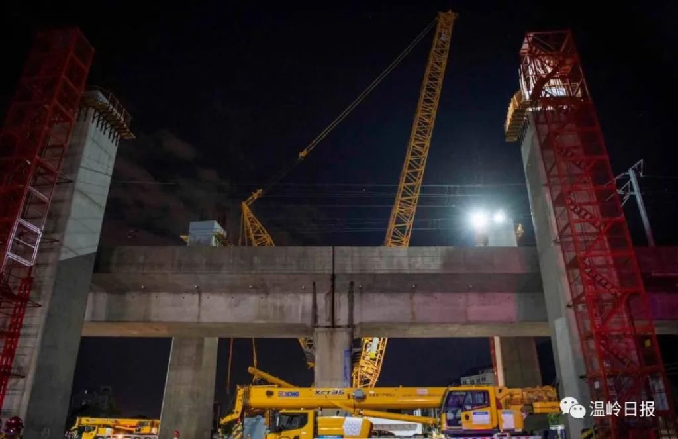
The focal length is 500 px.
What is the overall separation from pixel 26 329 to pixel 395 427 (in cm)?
3257

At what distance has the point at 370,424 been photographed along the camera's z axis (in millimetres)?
19578

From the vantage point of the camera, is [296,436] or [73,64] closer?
[296,436]

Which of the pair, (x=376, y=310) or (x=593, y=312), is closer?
(x=593, y=312)

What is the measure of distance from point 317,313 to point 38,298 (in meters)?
13.0

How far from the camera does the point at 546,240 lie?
24.7 m

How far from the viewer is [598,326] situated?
69.1ft

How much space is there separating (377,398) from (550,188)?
1313 cm

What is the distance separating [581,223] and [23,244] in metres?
25.2

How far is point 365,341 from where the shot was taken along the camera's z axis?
2100 inches

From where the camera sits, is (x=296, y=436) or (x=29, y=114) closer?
(x=296, y=436)

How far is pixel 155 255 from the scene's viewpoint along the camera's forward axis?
25.9 metres

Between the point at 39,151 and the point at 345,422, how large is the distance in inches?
704

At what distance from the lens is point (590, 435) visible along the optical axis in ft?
64.6

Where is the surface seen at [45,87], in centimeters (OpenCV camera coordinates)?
(-1427, -640, 2453)

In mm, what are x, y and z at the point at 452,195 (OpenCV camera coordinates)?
(9555, -2006, 42469)

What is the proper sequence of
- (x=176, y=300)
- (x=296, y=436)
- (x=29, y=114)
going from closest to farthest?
1. (x=296, y=436)
2. (x=29, y=114)
3. (x=176, y=300)

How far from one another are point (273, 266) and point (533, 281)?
13687mm

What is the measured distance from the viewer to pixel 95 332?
30.0 m

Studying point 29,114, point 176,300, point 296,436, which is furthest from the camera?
point 176,300

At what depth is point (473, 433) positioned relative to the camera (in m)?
19.0

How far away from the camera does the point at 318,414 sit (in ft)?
65.3

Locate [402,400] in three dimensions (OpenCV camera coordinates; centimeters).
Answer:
(251, 711, 1986)
